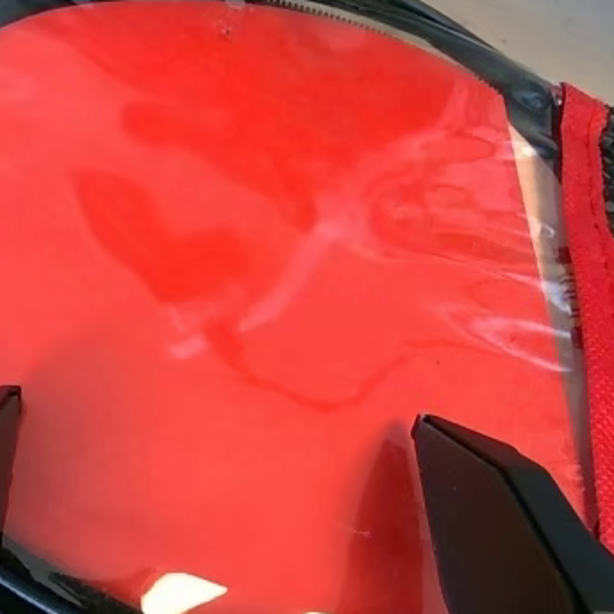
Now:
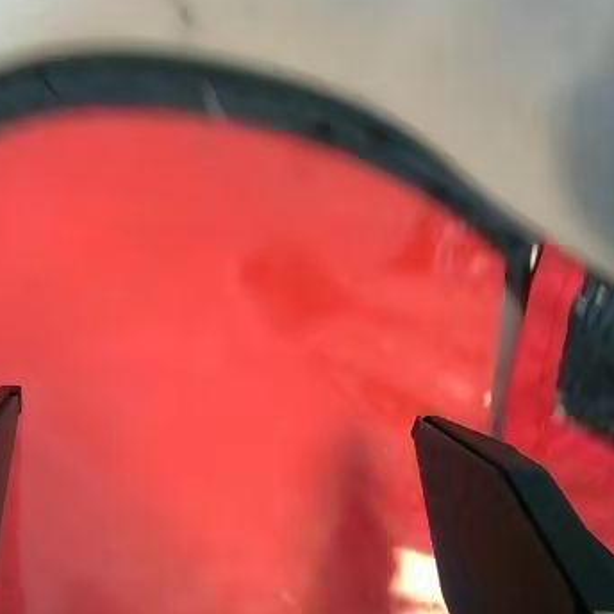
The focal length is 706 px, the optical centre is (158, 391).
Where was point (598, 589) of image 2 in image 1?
on the gripper
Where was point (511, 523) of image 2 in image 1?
on the gripper
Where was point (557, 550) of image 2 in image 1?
on the gripper
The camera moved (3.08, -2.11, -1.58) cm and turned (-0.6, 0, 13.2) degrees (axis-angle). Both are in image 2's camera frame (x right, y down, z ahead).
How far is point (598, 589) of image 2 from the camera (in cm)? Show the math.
In image 1: it moves with the camera, so can't triangulate
Estimated depth ≈ 8.0 cm
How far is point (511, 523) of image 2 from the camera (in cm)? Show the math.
In image 1: it moves with the camera, so can't triangulate
Estimated depth ≈ 9.5 cm
